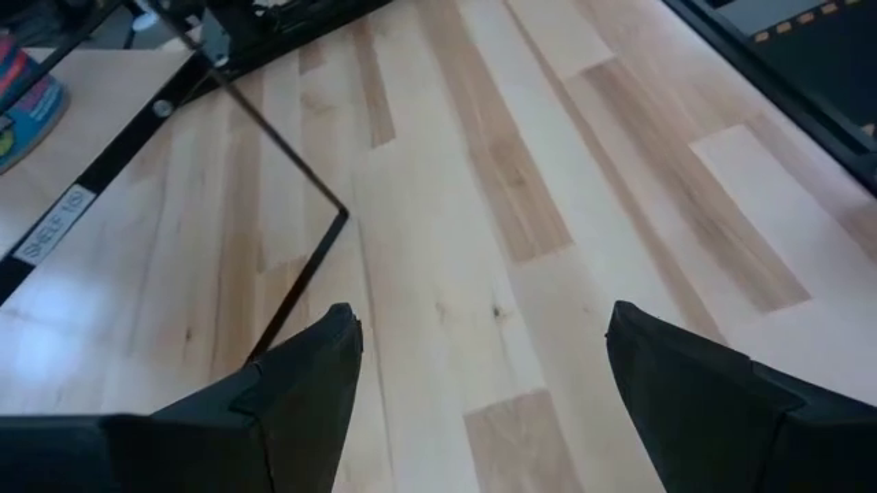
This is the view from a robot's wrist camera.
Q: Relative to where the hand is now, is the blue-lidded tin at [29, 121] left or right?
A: left
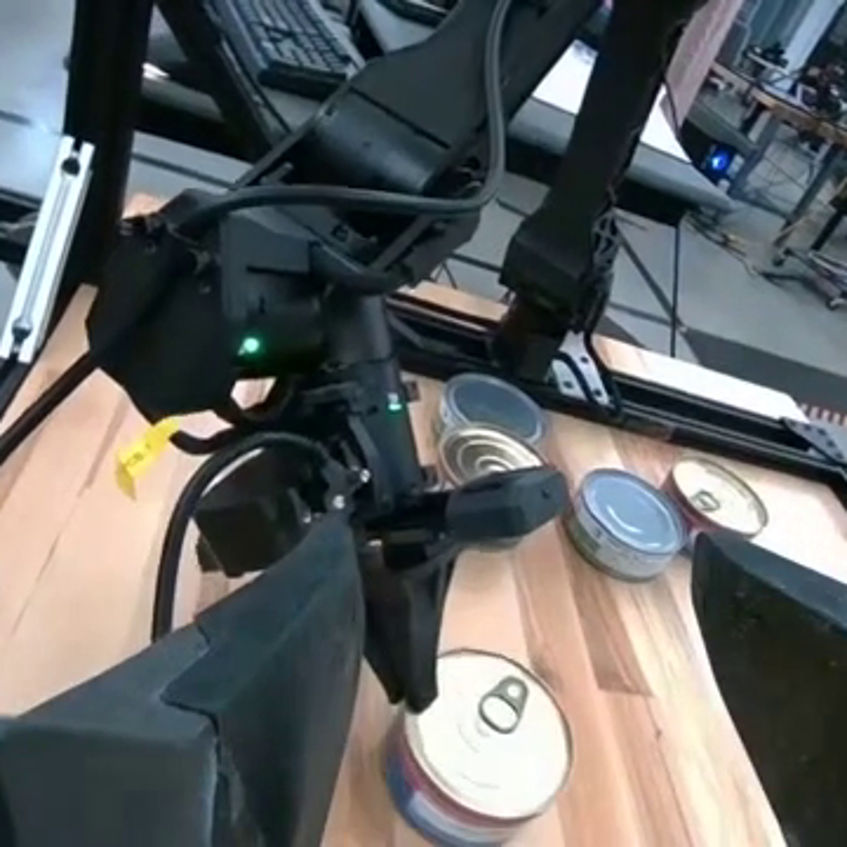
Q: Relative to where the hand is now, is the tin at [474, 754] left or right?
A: left
